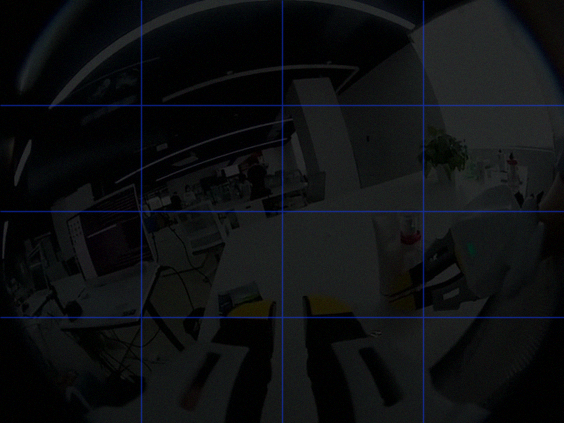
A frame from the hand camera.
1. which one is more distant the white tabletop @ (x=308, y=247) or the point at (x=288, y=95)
The point at (x=288, y=95).
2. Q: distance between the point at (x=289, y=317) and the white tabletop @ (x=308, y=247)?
33.3 cm.
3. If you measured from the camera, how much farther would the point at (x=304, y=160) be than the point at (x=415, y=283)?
337.6 cm.
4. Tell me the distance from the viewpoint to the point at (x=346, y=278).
41.5 cm.
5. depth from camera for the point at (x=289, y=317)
33.8 cm.
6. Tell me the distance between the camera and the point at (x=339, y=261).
49.4 cm.
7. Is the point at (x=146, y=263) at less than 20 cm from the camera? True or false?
False.
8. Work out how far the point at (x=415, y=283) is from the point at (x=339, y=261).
34.0 cm.
